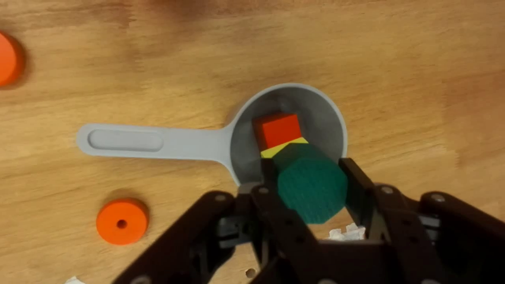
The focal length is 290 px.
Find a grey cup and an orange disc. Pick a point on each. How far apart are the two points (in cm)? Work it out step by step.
Grey cup: at (322, 122), depth ~ 21.6 cm
Orange disc: at (121, 215), depth ~ 21.9 cm
Gap in the image plane ~ 16.7 cm
Depth gap = 21.9 - 21.6 = 0.3 cm
Distance = sqrt(gap in the image plane**2 + depth gap**2) = sqrt(16.7**2 + 0.3**2) = 16.7 cm
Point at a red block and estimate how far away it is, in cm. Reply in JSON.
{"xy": [281, 129], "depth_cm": 21.4}
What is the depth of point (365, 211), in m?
0.132
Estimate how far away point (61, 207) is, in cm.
21.7
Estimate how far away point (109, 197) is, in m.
0.224
